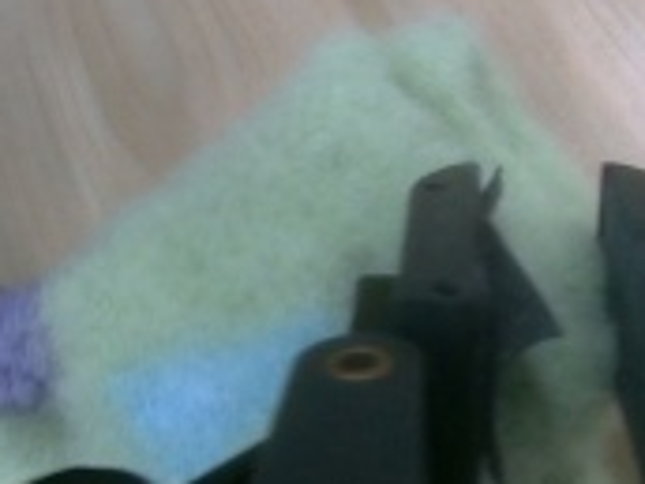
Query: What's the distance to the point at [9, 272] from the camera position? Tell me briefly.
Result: Approximately 17.3 cm.
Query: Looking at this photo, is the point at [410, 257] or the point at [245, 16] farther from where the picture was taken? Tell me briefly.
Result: The farther one is the point at [245, 16].
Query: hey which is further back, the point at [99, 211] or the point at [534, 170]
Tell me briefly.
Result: I think the point at [99, 211].
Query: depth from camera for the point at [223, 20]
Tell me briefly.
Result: Approximately 17.0 cm.
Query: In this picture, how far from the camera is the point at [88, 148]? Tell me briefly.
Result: Around 17.4 cm.
